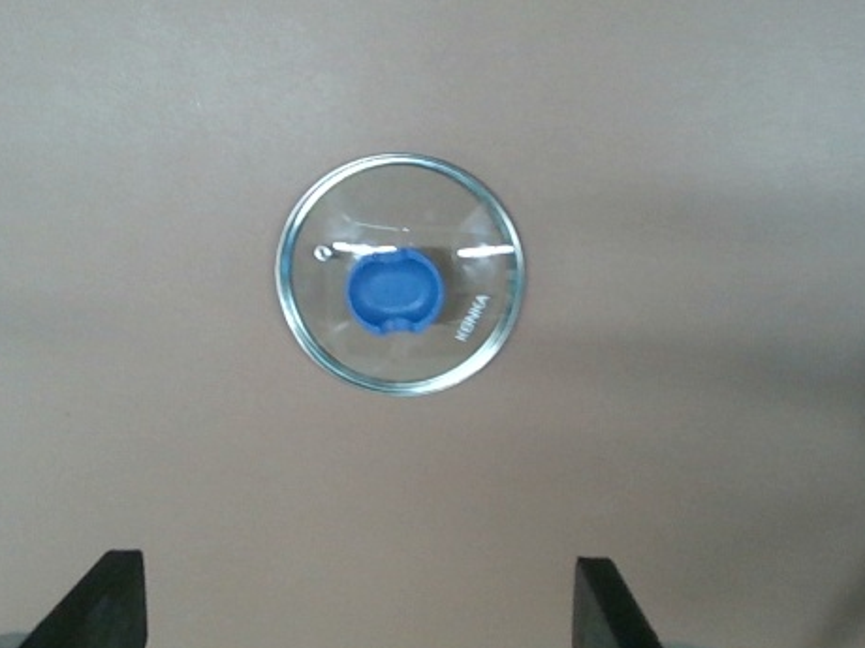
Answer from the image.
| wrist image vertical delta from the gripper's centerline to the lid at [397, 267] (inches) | 3 up |
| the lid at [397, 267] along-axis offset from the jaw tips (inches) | 12 |
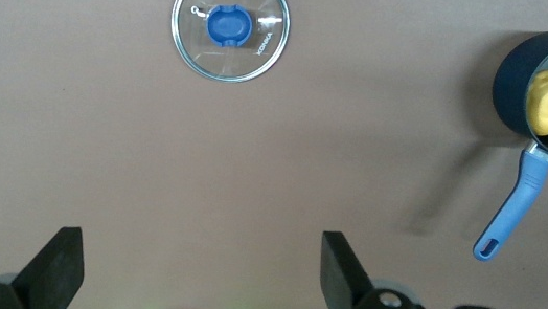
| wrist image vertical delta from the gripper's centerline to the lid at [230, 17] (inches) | 6 up |
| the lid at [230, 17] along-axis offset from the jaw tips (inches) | 16 |
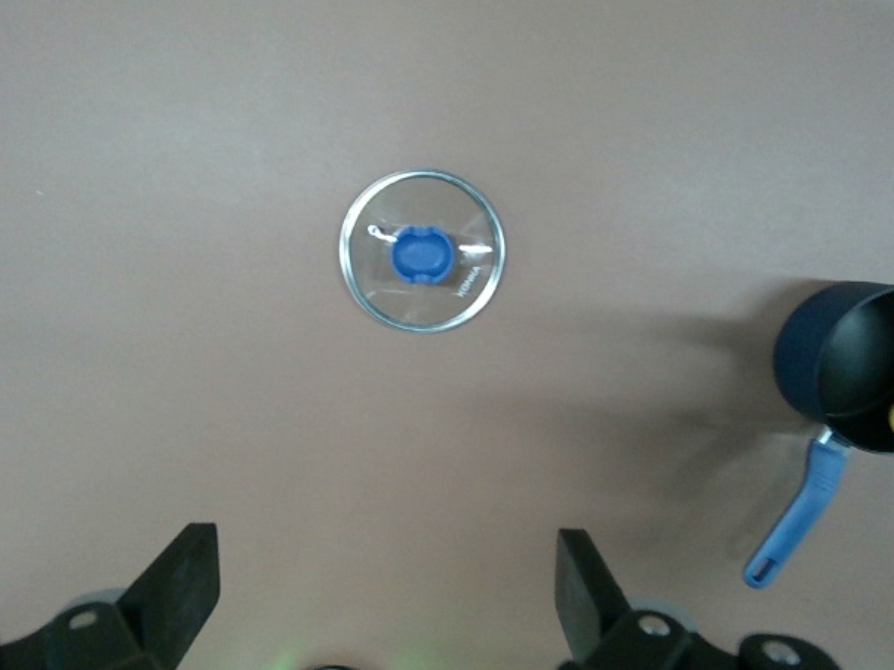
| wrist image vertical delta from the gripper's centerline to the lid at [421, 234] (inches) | 5 up |
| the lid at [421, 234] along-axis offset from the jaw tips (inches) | 16 |
